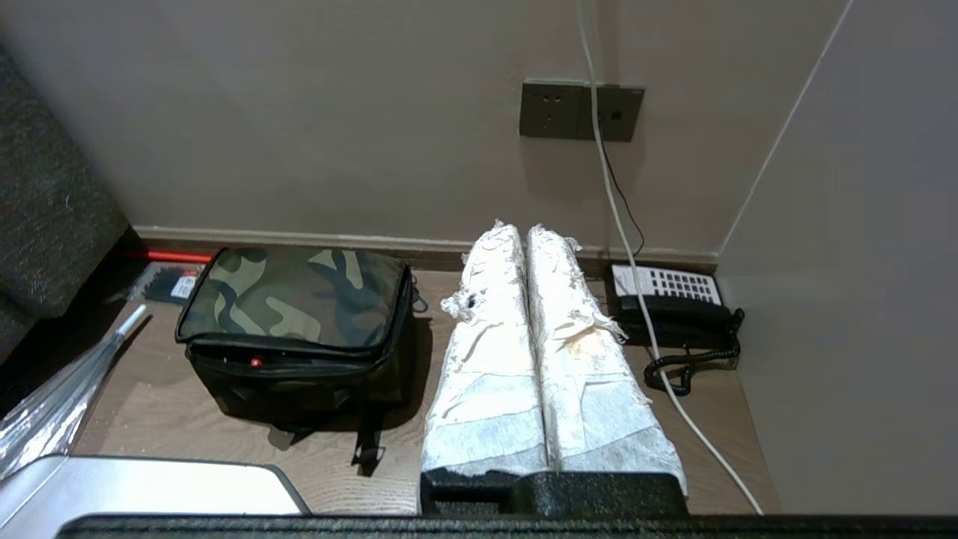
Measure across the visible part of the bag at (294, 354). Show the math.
Real size ≈ 29.8 cm
Edge pixels: (294, 247), (294, 431)
Size in the image = 431 - 247 = 184 px
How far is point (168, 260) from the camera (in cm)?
102.1
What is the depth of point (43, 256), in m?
0.773
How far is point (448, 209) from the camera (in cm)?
91.3
